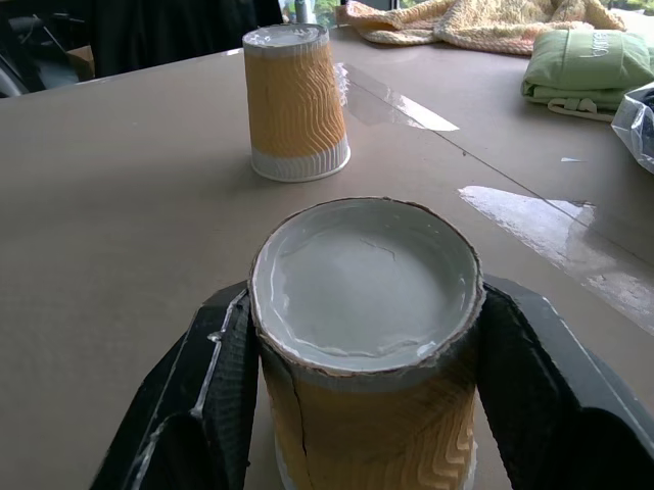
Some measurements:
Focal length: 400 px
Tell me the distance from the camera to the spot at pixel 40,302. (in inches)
8.3 inches
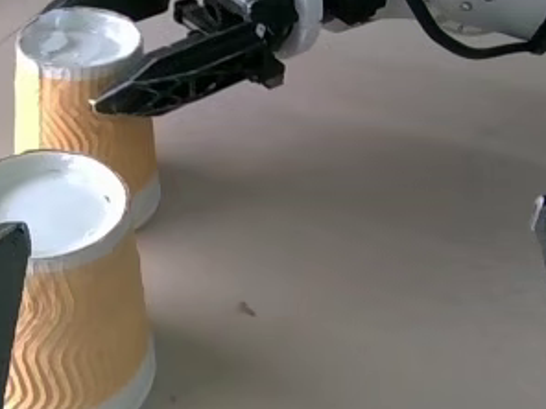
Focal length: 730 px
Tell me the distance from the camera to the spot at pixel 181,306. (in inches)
12.0 inches
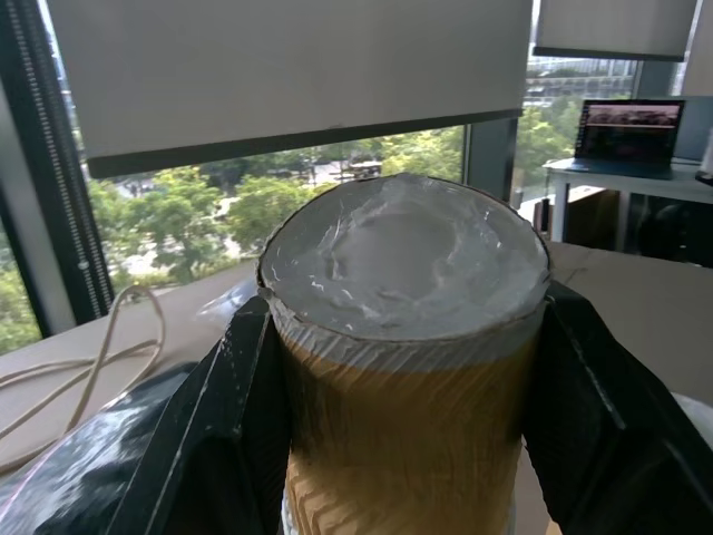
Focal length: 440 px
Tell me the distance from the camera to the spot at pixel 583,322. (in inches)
2.8 inches
